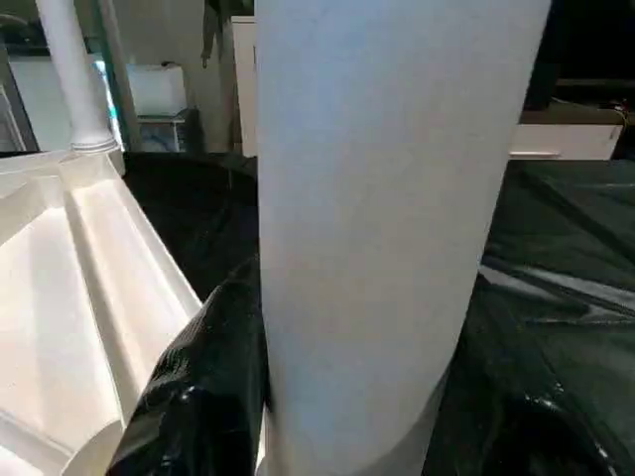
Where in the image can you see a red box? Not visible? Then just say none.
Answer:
none
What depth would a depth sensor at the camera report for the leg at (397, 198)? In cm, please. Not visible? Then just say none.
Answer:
5.0
